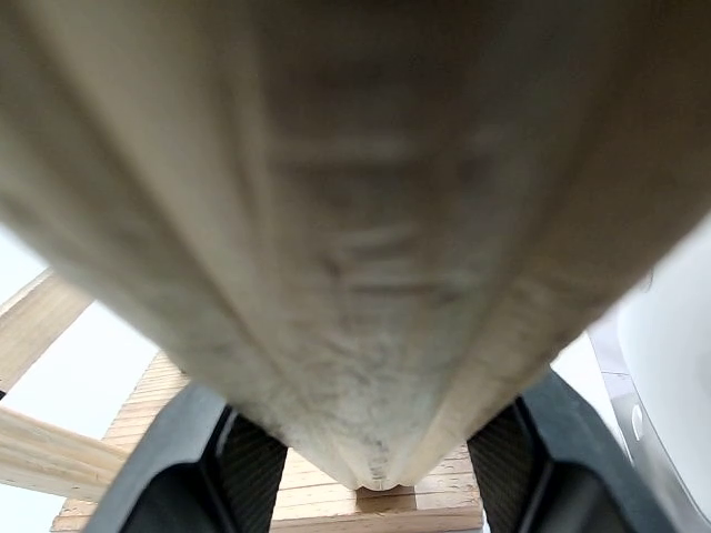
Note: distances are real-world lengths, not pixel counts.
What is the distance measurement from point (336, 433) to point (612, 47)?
72mm

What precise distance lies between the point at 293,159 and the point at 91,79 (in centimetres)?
1.9

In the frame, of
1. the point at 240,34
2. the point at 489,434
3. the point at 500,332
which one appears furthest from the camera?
the point at 489,434

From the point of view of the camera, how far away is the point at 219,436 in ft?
0.193

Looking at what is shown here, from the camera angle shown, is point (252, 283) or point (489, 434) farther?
point (489, 434)

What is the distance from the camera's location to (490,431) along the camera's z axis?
2.70 inches

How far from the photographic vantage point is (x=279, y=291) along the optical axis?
4.3cm

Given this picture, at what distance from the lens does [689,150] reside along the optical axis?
0.108 feet

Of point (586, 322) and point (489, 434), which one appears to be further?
point (489, 434)

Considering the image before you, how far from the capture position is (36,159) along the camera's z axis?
0.033m

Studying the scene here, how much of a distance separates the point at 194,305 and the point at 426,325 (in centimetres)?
3.2

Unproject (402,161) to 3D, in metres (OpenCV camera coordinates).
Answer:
(0.004, -0.013, 0.033)

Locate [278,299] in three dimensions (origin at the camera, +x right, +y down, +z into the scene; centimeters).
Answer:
(-1.1, 0.1, 4.4)

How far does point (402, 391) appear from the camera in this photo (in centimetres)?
6.0

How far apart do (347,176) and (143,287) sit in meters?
0.030

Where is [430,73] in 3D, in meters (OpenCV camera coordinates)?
(0.006, -0.019, 0.029)

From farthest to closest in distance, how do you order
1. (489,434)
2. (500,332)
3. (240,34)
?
(489,434) → (500,332) → (240,34)

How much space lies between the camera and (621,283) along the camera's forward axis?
0.043 meters

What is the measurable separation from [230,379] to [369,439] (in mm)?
33

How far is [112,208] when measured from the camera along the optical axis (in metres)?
0.036

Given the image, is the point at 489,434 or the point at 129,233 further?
the point at 489,434

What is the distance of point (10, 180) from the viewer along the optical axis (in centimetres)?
3.4
